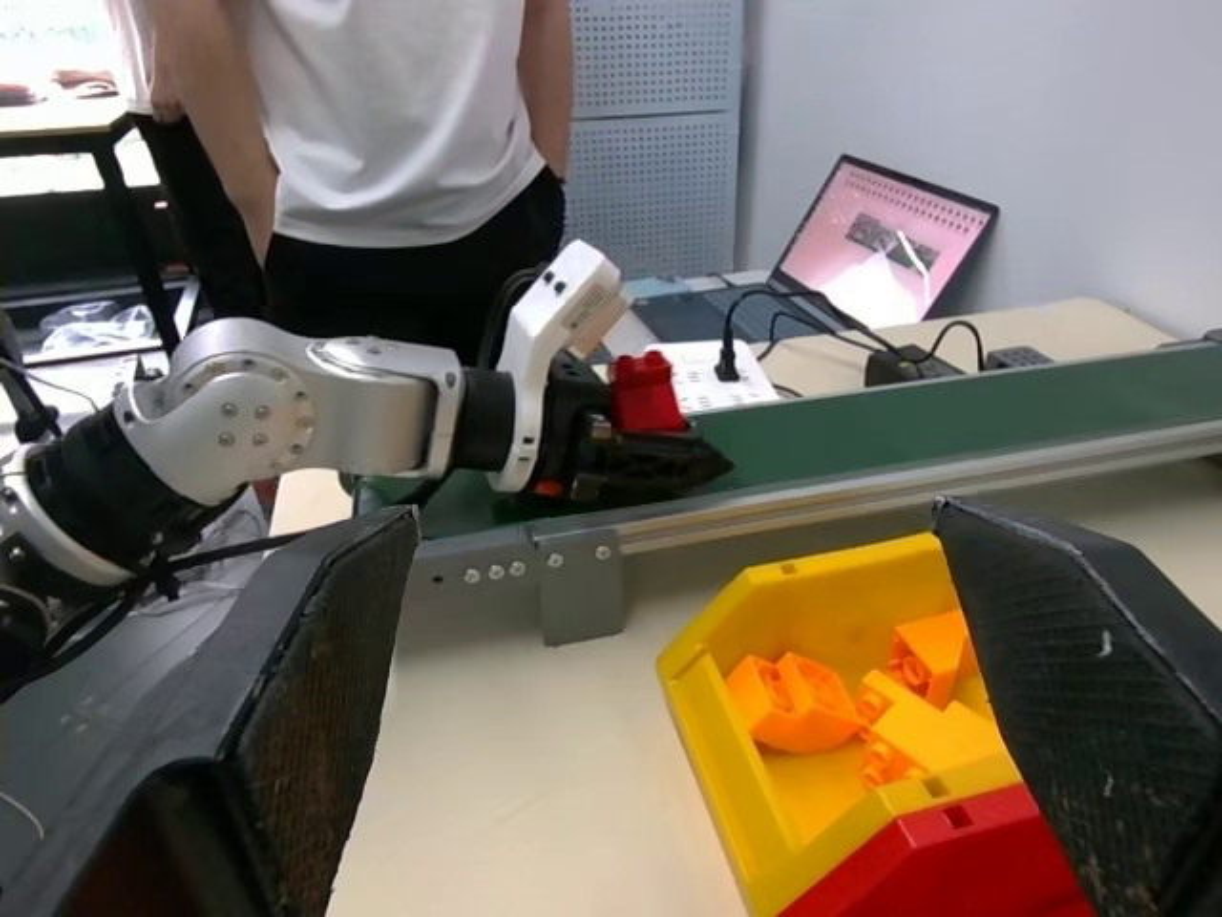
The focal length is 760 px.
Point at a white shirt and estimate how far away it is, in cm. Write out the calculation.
Pixel: (396, 123)
Edge pixels: (266, 126), (526, 113)
Apparent size = √((526 − 266)² + (126 − 113)²) = 260 px
Physical size ≈ 29.3 cm
Depth = focal length × physical size ÷ apparent size = 760 × 29.3 ÷ 260 = 85.6 cm
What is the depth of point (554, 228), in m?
0.971
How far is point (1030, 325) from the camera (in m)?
0.732
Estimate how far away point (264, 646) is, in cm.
6.5
